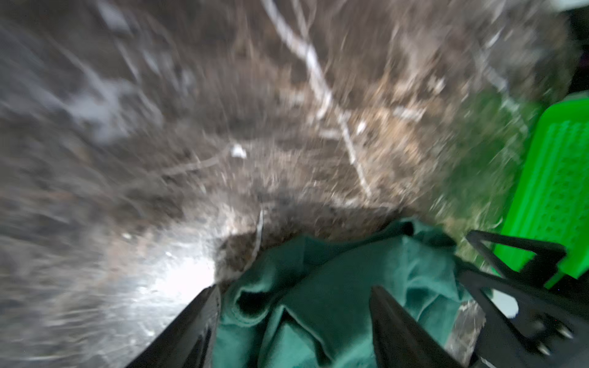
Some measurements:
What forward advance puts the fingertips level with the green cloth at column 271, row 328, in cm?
Around 1.0 cm

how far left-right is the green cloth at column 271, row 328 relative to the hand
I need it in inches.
0.5 in to the left

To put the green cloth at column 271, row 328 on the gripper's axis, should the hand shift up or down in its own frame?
Down

